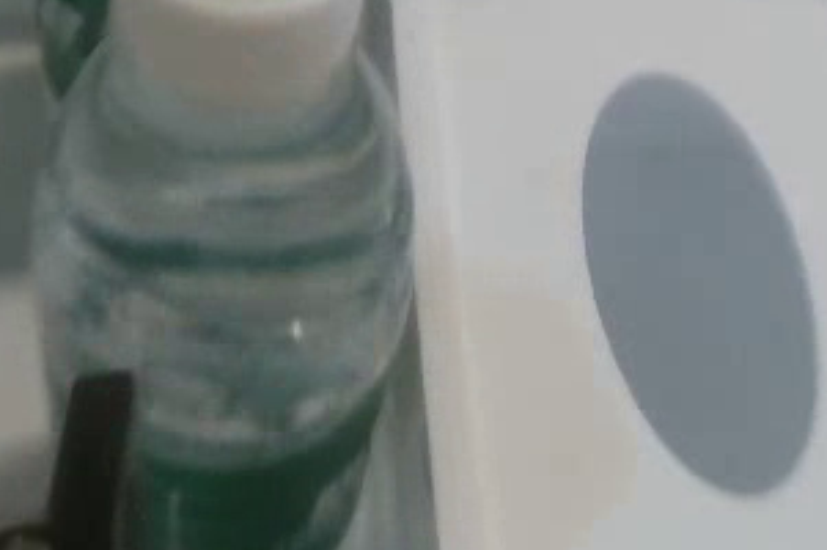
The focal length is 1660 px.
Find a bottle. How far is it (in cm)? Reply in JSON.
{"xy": [226, 191], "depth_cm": 22.3}
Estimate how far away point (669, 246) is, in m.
0.312
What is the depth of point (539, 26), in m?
0.343
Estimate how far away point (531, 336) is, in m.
0.299
